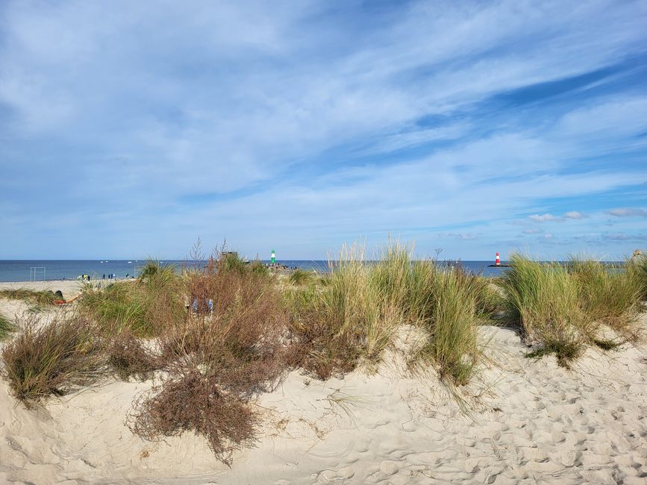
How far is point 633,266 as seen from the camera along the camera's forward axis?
11.0 m

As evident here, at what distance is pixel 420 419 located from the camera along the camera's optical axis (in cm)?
576

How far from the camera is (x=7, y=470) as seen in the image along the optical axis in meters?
4.28

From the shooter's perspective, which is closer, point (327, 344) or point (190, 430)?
point (190, 430)

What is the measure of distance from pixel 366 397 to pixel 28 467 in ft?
12.2

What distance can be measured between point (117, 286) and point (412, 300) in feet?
19.5

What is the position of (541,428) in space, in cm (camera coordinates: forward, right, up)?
(570, 269, -230)

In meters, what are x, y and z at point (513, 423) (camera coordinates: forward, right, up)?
(5.84, 2.40, -2.29)

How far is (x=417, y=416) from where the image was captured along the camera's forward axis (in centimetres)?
580

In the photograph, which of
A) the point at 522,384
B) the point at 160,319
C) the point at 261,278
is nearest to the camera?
the point at 160,319

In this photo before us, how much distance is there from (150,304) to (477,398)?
16.0 feet

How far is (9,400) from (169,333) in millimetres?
1754

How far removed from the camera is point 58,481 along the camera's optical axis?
4316 mm

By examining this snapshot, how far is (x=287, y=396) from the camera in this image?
573cm

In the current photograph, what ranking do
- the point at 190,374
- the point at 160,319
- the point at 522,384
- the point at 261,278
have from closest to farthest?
the point at 190,374 → the point at 160,319 → the point at 522,384 → the point at 261,278

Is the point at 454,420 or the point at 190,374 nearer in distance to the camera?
the point at 190,374

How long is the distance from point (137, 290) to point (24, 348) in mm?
3748

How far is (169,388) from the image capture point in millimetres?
4855

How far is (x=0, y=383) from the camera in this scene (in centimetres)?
507

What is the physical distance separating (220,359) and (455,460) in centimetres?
277

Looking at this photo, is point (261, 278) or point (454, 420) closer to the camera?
point (454, 420)

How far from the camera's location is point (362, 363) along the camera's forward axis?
21.3ft

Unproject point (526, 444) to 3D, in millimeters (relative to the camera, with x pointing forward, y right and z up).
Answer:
(5344, 2347, -2334)
